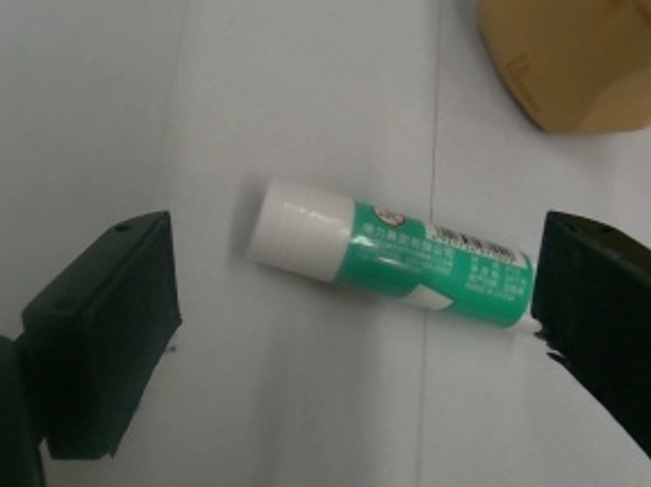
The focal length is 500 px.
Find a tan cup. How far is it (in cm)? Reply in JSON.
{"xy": [615, 17], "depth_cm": 13.4}
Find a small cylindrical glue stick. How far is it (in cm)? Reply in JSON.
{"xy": [326, 237], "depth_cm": 13.5}
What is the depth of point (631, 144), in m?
0.19
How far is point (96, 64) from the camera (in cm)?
15.9
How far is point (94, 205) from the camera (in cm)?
14.9
